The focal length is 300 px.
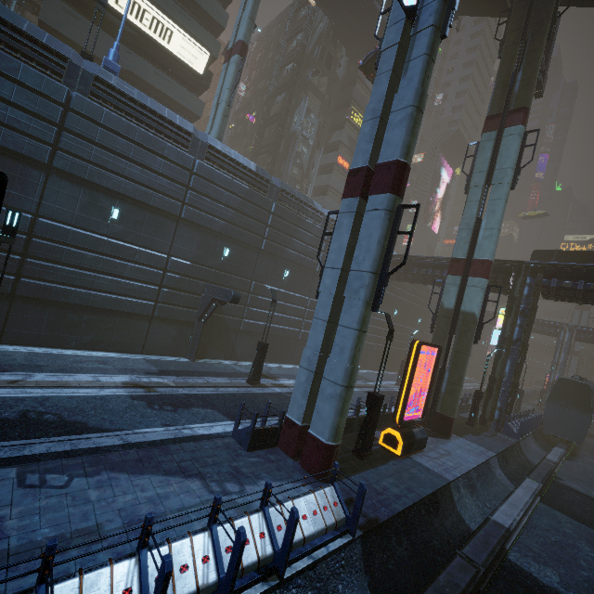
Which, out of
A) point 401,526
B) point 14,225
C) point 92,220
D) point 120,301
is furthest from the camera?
point 120,301

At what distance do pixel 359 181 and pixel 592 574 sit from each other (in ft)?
49.7

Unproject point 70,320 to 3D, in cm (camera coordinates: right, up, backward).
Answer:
(-1135, -118, -1486)

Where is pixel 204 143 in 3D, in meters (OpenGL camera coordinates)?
(-5.63, 9.37, -18.11)

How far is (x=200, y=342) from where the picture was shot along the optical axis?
18.6 m

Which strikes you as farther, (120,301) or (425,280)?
(425,280)

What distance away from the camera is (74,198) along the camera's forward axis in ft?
46.8

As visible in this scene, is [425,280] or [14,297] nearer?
[14,297]

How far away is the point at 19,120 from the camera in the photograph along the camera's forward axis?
1251cm

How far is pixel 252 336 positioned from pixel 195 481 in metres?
14.9

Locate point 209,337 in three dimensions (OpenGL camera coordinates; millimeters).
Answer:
(-5911, -2721, -20016)

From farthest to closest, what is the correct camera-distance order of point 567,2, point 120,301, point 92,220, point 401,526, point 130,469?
point 567,2, point 120,301, point 92,220, point 401,526, point 130,469

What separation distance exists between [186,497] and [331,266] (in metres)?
7.68

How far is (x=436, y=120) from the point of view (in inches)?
2356

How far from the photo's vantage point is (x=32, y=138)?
13.0 meters

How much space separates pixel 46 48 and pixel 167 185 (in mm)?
7000

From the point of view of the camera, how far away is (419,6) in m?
9.90

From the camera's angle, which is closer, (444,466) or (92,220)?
(444,466)

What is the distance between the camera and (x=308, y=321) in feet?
84.6

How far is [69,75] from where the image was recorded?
13641 mm

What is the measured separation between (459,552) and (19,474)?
36.0ft

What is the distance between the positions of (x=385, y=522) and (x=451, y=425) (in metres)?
10.3

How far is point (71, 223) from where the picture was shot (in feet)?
47.0
